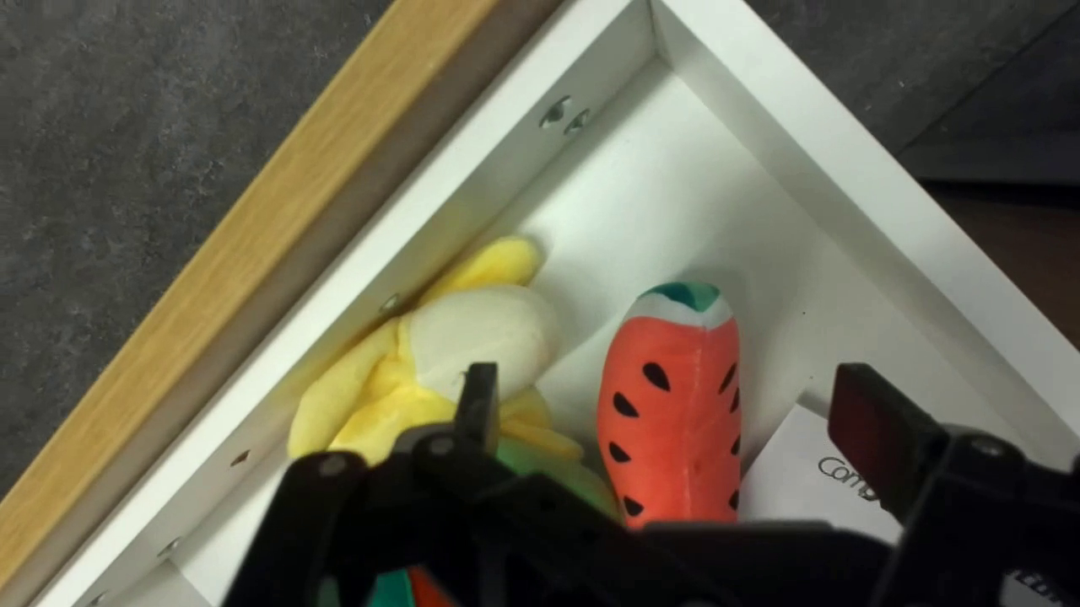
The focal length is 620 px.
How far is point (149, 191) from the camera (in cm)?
114.2
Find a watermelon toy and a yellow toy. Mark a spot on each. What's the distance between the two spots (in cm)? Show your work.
Watermelon toy: at (671, 455), depth ~ 21.7 cm
Yellow toy: at (392, 405), depth ~ 23.6 cm
Difference in the image plane ~ 10.3 cm
Depth difference = 23.6 - 21.7 = 1.9 cm
Distance = sqrt(difference in the image plane**2 + depth difference**2) = sqrt(10.3**2 + 1.9**2) = 10.5 cm
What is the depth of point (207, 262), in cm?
15.6
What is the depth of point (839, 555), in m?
0.09
